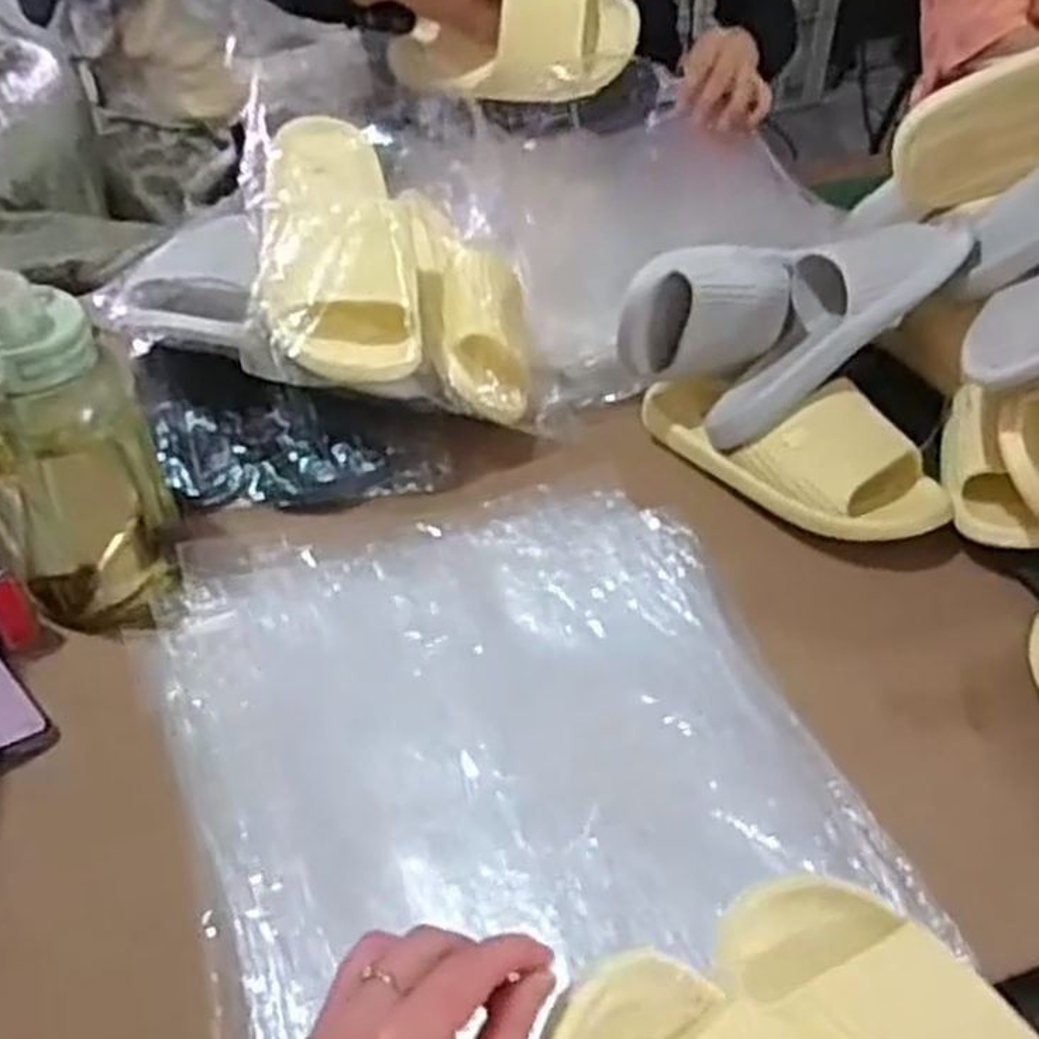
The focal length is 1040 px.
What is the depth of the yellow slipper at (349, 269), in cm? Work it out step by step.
Opposite edges: (323, 117), (344, 387)
Physical size across the line of sight ≈ 20.1 cm
Size in pixels = √((344 − 323)² + (387 − 117)²) = 271 px
Distance = focal length × physical size / size in pixels = 1040 × 20.1 / 271 = 77.1 cm
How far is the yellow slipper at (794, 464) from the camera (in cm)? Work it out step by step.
Opposite edges: (685, 382), (929, 535)
Physical size across the line of sight ≈ 22.1 cm
Size in pixels = √((929 − 685)² + (535 − 382)²) = 288 px
Distance = focal length × physical size / size in pixels = 1040 × 22.1 / 288 = 79.8 cm
